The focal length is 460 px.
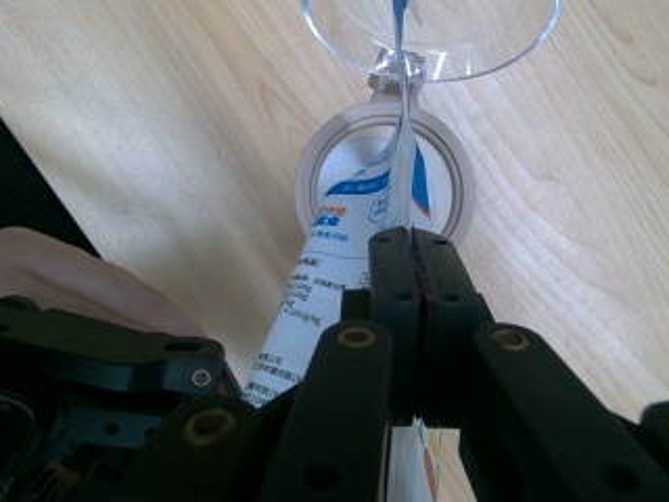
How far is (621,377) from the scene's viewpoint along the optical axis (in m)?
0.294

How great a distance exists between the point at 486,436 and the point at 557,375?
0.016 meters

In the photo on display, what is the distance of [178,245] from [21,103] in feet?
0.404

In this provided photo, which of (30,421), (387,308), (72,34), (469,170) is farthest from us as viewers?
(72,34)

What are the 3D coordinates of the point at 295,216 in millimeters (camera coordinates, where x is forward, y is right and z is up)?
(286, -23, 22)

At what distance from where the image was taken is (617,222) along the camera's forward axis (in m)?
0.291

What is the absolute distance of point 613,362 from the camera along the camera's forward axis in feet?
0.964

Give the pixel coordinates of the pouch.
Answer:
(331, 283)

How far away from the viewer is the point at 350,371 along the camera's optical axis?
2.58 inches

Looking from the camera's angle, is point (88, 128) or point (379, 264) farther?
point (88, 128)

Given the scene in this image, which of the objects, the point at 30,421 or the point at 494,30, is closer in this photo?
the point at 30,421

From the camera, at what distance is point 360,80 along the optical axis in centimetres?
28.5

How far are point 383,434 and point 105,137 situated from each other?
0.285 m

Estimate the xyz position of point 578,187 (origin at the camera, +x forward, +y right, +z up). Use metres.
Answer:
(0.289, 0.162, 0.042)

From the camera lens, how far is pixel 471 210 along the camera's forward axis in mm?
196

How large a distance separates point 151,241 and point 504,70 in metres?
0.248

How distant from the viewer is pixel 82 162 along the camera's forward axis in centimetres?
28.4

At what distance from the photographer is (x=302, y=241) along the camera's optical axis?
0.942 ft
